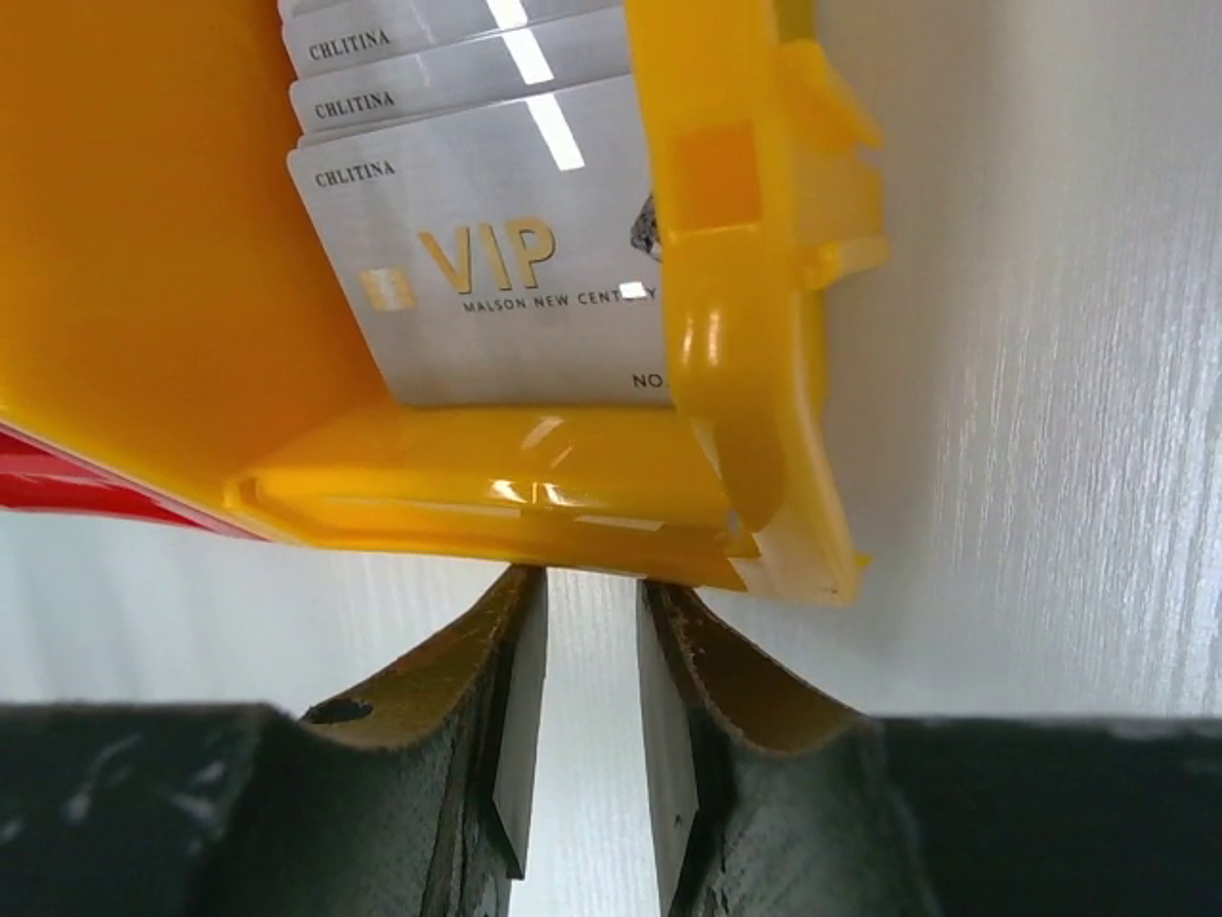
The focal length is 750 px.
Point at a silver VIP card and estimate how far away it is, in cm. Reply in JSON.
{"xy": [482, 234], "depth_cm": 12.8}
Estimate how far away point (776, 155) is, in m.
0.072
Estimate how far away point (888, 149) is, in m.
0.119
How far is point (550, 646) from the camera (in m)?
0.176
